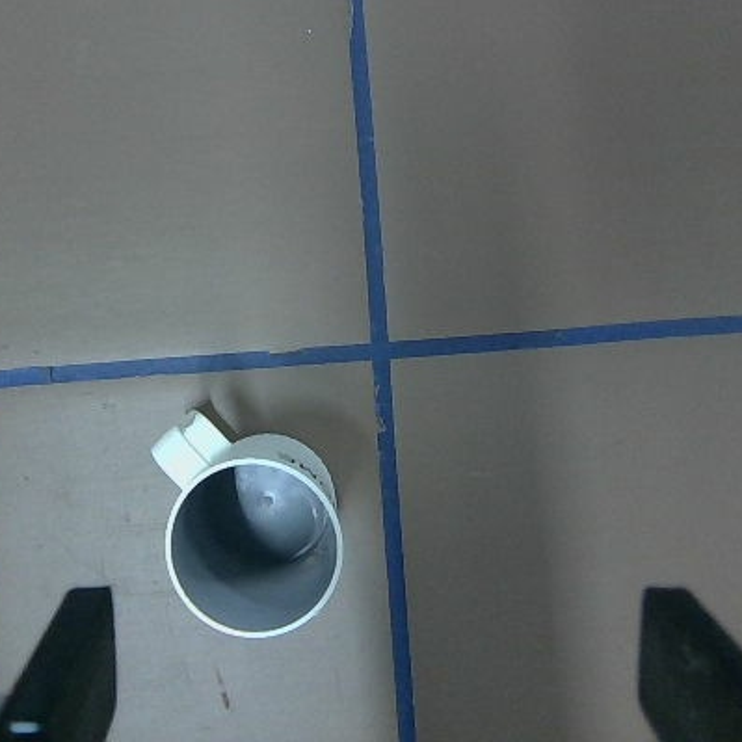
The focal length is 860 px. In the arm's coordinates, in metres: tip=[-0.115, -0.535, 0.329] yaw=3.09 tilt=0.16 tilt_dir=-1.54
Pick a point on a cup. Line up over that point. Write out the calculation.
Cup: pixel (255, 545)
Where the gripper would land: (340, 425)
Error right in the image ≈ -0.050 m
Error up in the image ≈ -0.069 m
Image right, in the arm's axes = (cos(yaw), sin(yaw)) = (cos(3.09), sin(3.09)) = (-0.999, 0.052)
Image up, in the arm's axes = (-sin(yaw), cos(yaw)) = (-0.052, -0.999)
Move = error right × image right + error up × image up = -0.050 × (-0.999, 0.052) + (-0.069) × (-0.052, -0.999) = (0.054, 0.066) m
Goal = tip + move = (-0.115, -0.535) + (0.054, 0.066) = (-0.061, -0.469) m
Distance to move = √(0.054² + 0.066²) = 0.085 m
Lined up before moving (within 0.02 m)? 0.085 ≥ 0.02, so no
